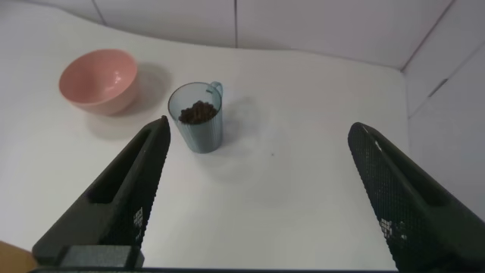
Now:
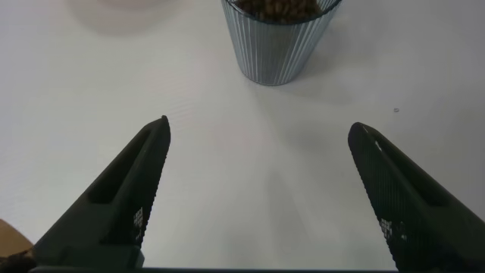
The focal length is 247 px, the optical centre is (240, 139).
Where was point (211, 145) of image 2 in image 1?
[177, 189]
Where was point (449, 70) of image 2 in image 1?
[298, 131]
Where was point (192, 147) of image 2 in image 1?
[167, 192]
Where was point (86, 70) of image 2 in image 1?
[101, 161]
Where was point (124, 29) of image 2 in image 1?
[123, 136]
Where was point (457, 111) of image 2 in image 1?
[305, 150]
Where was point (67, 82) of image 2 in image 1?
[90, 168]
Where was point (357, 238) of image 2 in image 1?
[264, 225]
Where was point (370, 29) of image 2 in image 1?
[256, 117]
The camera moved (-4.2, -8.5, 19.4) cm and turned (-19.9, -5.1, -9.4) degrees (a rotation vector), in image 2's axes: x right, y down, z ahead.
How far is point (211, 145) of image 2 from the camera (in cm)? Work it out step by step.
In image 1: (177, 189)
Lens distortion: small
Corrected for the turn = (177, 189) rotated by (19.9, 5.1, 9.4) degrees = (200, 94)
Disparity in y = 94 − 145 = -51 px
Pixels from centre = 94 − 139 = -45 px
Depth = (focal length × move down − pixels from centre × move ahead) / disparity = (247 × (-8.5) − (-45) × 19.4) / (-51) = (-2099.5 − (-873)) / (-51) = -1226.5 / (-51) = 24.0 cm
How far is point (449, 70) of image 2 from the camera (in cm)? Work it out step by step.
In image 1: (298, 131)
Lens distortion: small
Corrected for the turn = (298, 131) rotated by (19.9, 5.1, 9.4) degrees = (335, 52)
Disparity in x = 335 − 449 = -114 px
Pixels from centre = 335 − 240 = 95 px
Depth = (focal length × move right − pixels from centre × move ahead) / disparity = (247 × (-4.2) − 95 × 19.4) / (-114) = (-1037.4 − 1843) / (-114) = -2880.4 / (-114) = 25.3 cm
